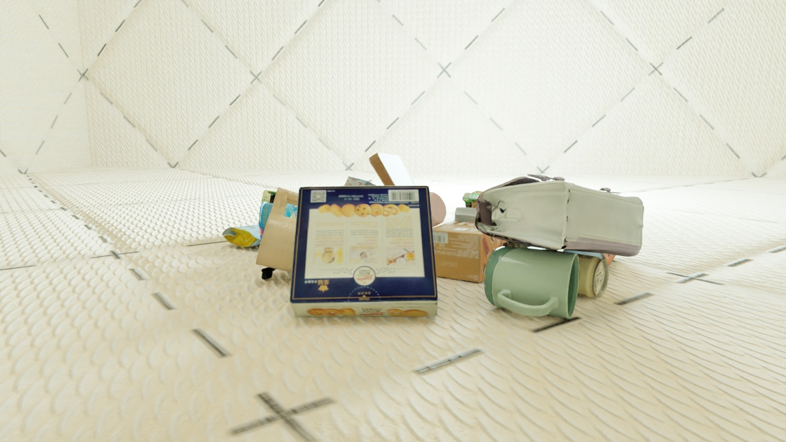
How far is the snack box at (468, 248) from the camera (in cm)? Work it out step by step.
Edge pixels: (433, 242), (503, 242)
True size: about 11.2 cm
Apparent size = 503 - 433 = 70 px
Focal length: about 560 px
Distance from the camera = focal length * true size / apparent size = 560 * 11.2 / 70 = 89.6 cm
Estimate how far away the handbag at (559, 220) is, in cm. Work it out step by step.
Edge pixels: (476, 204), (642, 223)
True size: about 22.4 cm
Apparent size = sqrt((642 - 476)^2 + (223 - 204)^2) = 167 px
Distance from the camera = focal length * true size / apparent size = 560 * 22.4 / 167 = 75.1 cm
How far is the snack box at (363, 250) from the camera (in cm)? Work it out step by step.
Edge pixels: (293, 250), (434, 250)
True size: about 18.4 cm
Apparent size = 434 - 293 = 141 px
Distance from the camera = focal length * true size / apparent size = 560 * 18.4 / 141 = 73.1 cm
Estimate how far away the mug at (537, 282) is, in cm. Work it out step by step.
Edge pixels: (484, 280), (578, 280)
True size: about 11.9 cm
Apparent size = 578 - 484 = 94 px
Distance from the camera = focal length * true size / apparent size = 560 * 11.9 / 94 = 70.9 cm
